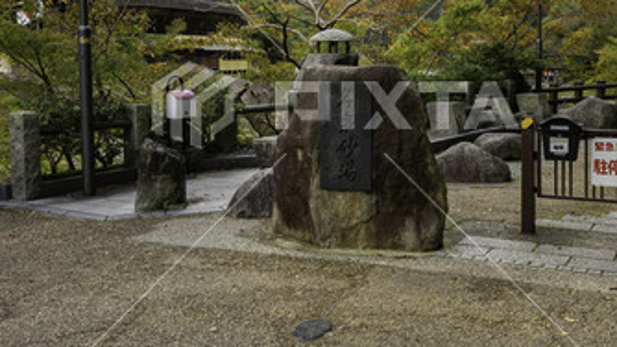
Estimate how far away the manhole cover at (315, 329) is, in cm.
397.1
